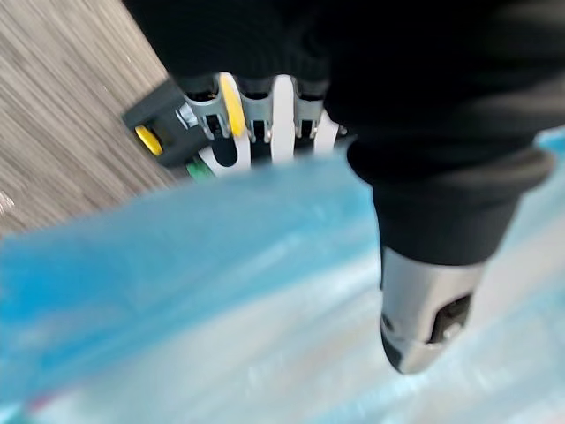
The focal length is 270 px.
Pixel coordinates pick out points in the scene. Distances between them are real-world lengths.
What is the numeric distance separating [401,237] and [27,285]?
17.3cm

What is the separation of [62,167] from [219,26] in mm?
987

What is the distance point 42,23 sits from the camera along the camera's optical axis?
3.028 ft

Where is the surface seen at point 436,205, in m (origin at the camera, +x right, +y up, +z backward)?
(0.028, 0.003, -0.052)

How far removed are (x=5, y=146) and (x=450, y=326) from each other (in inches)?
39.24

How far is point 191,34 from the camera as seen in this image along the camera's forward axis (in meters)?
0.065

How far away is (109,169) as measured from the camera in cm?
94.6

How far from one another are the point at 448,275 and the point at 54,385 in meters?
0.233

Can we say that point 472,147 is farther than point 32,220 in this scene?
No

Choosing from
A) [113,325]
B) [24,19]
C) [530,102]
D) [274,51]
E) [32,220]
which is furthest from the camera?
[24,19]

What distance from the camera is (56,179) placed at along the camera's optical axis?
75.7cm

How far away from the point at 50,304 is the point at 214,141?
0.126 meters

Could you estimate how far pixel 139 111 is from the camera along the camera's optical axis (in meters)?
1.039

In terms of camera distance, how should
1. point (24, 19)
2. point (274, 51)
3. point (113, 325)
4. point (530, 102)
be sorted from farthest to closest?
point (24, 19) → point (113, 325) → point (274, 51) → point (530, 102)

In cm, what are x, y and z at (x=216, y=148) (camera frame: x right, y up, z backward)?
(-4.7, 4.4, -16.6)

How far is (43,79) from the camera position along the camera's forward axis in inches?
33.10

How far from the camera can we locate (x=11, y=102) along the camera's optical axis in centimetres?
71.6

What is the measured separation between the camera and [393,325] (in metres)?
0.077

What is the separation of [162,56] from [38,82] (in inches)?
44.36

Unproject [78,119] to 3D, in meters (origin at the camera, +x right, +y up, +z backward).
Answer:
(-0.730, 0.337, -0.908)

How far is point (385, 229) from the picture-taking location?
0.065m

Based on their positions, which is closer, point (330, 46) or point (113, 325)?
point (330, 46)

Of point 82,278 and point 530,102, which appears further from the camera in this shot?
point 82,278
